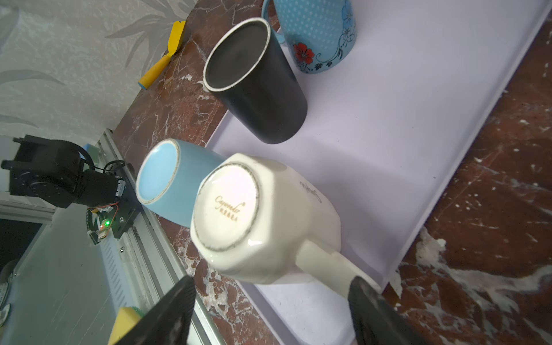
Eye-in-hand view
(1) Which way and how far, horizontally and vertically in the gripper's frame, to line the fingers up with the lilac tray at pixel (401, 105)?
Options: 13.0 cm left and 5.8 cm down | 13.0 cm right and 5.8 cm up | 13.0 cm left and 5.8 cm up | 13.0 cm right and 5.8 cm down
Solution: 13.0 cm right and 5.8 cm up
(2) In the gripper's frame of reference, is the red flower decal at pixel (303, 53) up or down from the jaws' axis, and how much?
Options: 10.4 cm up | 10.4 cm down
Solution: 10.4 cm up
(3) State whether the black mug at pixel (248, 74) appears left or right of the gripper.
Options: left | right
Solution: left
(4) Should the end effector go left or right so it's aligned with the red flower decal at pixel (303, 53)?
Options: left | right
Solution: right
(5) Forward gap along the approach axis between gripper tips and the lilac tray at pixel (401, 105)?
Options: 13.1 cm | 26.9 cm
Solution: 13.1 cm
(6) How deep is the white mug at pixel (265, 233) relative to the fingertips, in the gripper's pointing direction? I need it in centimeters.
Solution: 0.9 cm
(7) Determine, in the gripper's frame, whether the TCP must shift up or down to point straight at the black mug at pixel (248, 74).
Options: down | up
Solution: up
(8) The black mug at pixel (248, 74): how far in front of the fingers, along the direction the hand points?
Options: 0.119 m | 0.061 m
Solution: 0.119 m
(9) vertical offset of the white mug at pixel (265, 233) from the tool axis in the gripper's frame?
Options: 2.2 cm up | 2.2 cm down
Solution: 2.2 cm up
